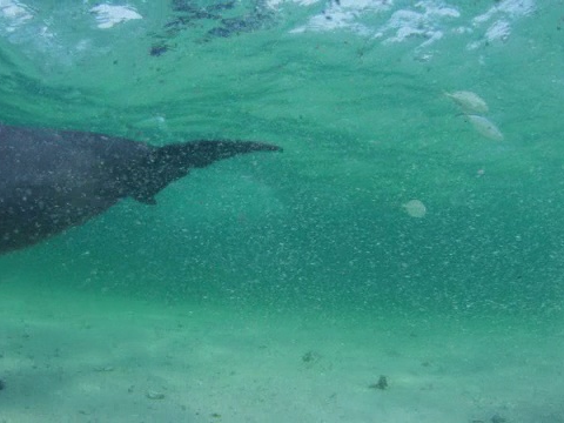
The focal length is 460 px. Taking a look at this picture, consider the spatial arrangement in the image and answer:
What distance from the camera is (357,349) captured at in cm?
1601

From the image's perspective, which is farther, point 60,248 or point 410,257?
point 410,257

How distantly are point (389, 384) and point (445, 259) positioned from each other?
71166 mm

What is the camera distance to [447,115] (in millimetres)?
17398

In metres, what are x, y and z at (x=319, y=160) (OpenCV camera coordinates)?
(1.88, -2.63, 23.82)

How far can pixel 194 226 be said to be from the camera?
4578 centimetres

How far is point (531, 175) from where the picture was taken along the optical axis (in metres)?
24.7

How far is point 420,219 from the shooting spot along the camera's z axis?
39682 mm

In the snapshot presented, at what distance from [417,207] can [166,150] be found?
42.5ft

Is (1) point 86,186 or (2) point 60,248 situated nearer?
(1) point 86,186

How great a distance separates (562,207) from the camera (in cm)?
3230

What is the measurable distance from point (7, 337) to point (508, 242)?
48.8m

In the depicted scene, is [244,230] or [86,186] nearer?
[86,186]

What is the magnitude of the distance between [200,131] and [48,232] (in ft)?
47.8

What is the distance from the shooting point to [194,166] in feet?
20.0

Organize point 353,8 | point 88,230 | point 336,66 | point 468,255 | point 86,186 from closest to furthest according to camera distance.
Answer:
point 86,186, point 353,8, point 336,66, point 88,230, point 468,255

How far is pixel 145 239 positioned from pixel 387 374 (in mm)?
54367

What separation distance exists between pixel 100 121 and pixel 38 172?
1503 centimetres

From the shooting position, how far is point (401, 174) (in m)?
25.4

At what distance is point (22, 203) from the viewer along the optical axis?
536 centimetres

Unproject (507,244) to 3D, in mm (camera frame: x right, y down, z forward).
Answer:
(23946, 3571, 50518)

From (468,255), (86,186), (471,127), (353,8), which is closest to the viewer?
(86,186)

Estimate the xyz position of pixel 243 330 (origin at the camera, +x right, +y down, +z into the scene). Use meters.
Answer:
(-1.49, 4.60, 17.78)
